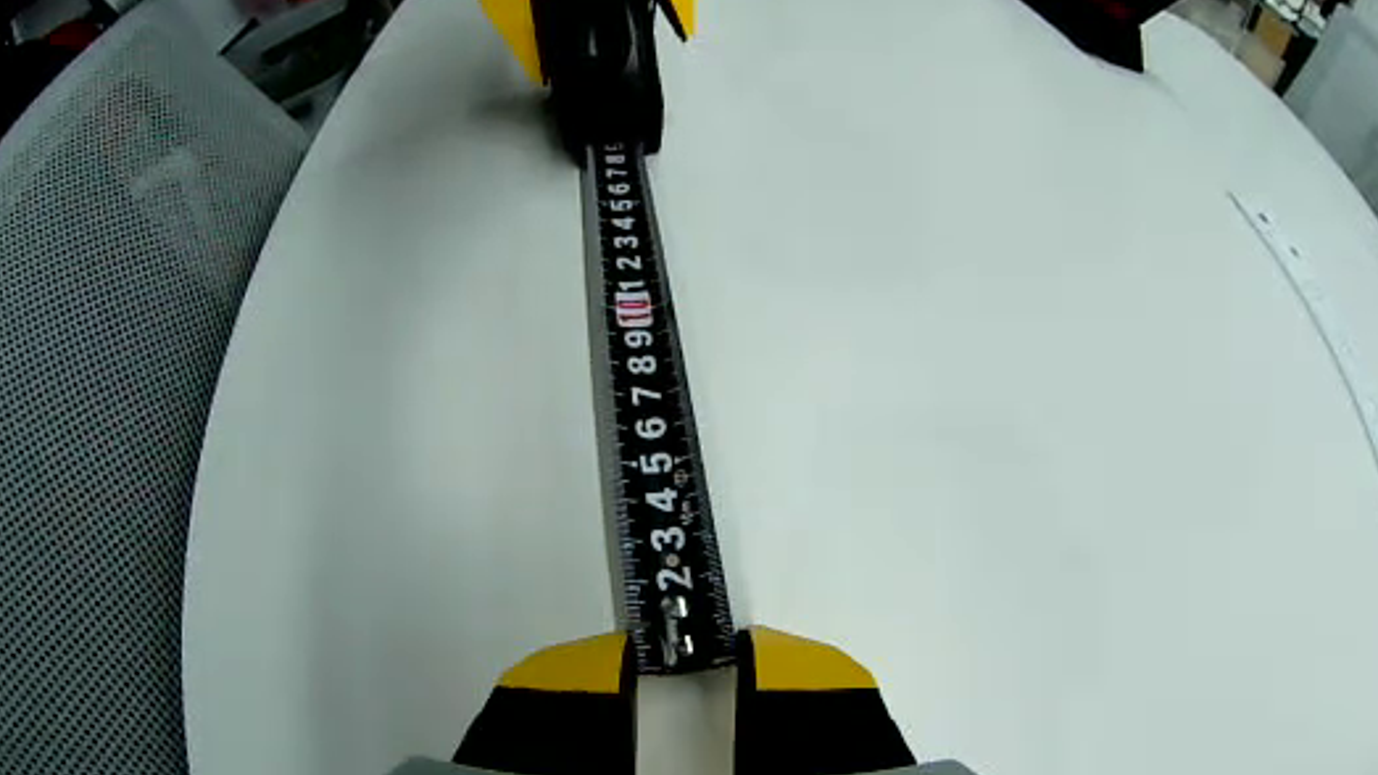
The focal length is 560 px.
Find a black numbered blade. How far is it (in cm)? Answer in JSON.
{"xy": [678, 620], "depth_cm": 11.6}
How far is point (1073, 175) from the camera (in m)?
0.211
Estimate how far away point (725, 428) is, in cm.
15.5
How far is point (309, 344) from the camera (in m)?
0.181
